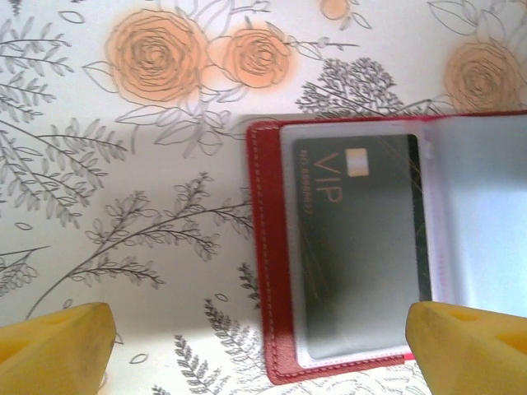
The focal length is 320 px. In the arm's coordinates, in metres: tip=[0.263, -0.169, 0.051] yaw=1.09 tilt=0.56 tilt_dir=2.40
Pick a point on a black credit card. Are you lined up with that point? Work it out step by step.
Black credit card: pixel (357, 184)
Spot straight below the gripper: (259, 293)
Error right in the picture: about 0.039 m
Error up in the picture: about 0.042 m
Picture right, in the arm's axes = (cos(yaw), sin(yaw)) = (cos(1.09), sin(1.09)) = (0.462, 0.887)
Picture up, in the arm's axes = (-sin(yaw), cos(yaw)) = (-0.887, 0.462)
Move = error right * picture right + error up * picture up = 0.039 * (0.462, 0.887) + 0.042 * (-0.887, 0.462) = (-0.019, 0.054) m
New position = tip + move = (0.263, -0.169) + (-0.019, 0.054) = (0.244, -0.115) m
Distance to move = sqrt((-0.019)^2 + 0.054^2) = 0.057 m
Lined up (within 0.02 m)? 0.057 >= 0.02, so no
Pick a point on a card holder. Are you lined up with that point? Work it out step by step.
Card holder: pixel (354, 222)
Spot straight below the gripper: (259, 293)
Error right in the picture: about 0.037 m
Error up in the picture: about 0.027 m
Picture right, in the arm's axes = (cos(yaw), sin(yaw)) = (cos(1.09), sin(1.09)) = (0.462, 0.887)
Picture up, in the arm's axes = (-sin(yaw), cos(yaw)) = (-0.887, 0.462)
Move = error right * picture right + error up * picture up = 0.037 * (0.462, 0.887) + 0.027 * (-0.887, 0.462) = (-0.007, 0.045) m
New position = tip + move = (0.263, -0.169) + (-0.007, 0.045) = (0.256, -0.124) m
Distance to move = sqrt((-0.007)^2 + 0.045^2) = 0.046 m
Lined up (within 0.02 m)? 0.046 >= 0.02, so no
